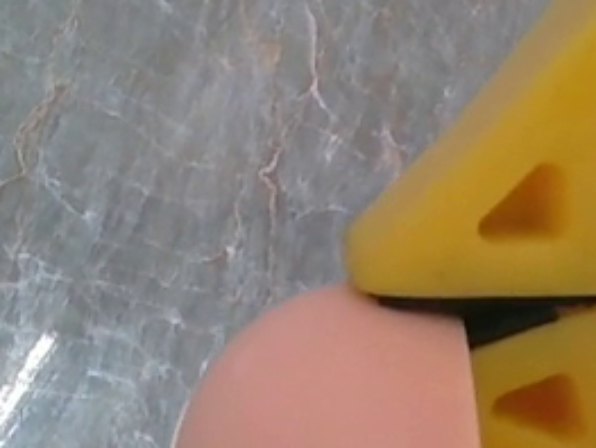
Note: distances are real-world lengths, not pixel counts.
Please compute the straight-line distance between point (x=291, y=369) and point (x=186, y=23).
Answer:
I'd say 11.0 inches.
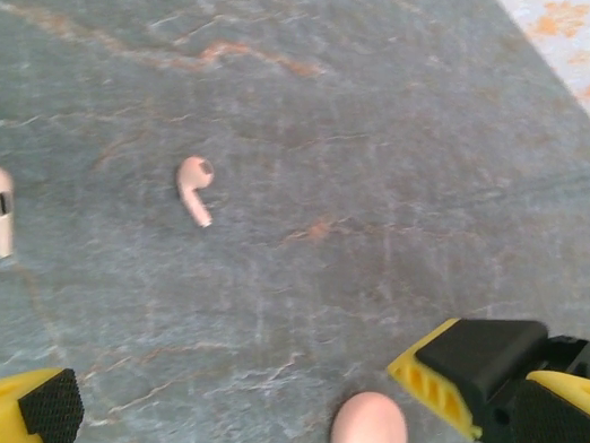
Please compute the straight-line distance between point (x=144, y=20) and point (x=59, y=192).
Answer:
I'd say 3.7 inches.
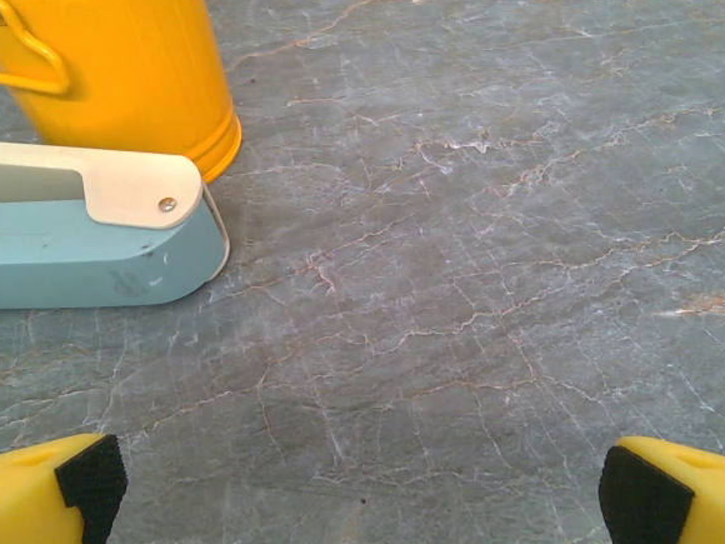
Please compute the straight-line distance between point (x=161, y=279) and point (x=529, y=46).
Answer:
I'd say 10.3 inches.
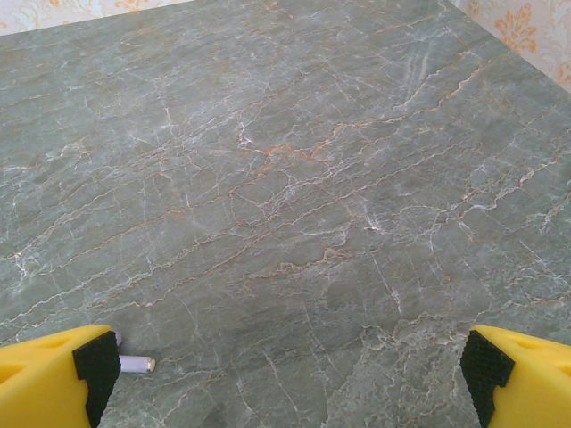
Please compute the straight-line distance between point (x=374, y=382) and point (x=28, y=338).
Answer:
I'd say 6.1 inches.
